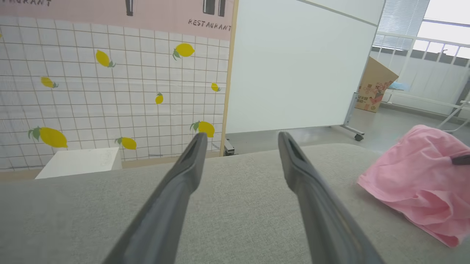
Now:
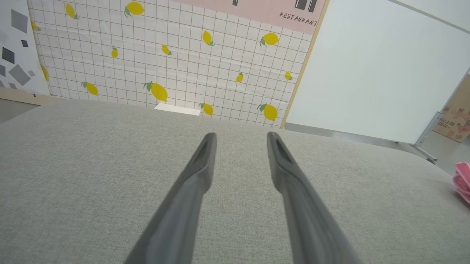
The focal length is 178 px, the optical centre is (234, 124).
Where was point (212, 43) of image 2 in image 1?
[112, 64]
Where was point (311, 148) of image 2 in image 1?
[248, 181]
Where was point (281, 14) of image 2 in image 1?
[190, 22]
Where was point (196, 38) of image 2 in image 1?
[89, 61]
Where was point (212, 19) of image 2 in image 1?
[104, 35]
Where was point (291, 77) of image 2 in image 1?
[219, 88]
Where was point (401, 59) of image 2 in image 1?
[315, 52]
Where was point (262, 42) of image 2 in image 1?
[176, 55]
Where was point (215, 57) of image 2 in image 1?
[120, 80]
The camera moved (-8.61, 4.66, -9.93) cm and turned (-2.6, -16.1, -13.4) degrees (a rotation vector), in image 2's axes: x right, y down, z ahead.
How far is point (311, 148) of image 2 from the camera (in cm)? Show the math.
Same point in image 1: (248, 181)
Lens distortion: small
With the camera's turn undone = (248, 181) rotated by (2.6, 16.1, 13.4) degrees = (286, 183)
Shift in y = 183 - 148 = 35 px
Pixels from centre = 183 - 124 = 59 px
Depth = (focal length * move down - pixels from centre * move ahead) / shift = (178 * 4.66 - 59 * (-9.93)) / 35 = (829.48 - (-585.87)) / 35 = 1415.35 / 35 = 40.4 cm
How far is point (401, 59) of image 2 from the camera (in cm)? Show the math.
Same point in image 1: (315, 52)
Lens distortion: too large to triangulate
Estimated depth ~ 96.1 cm
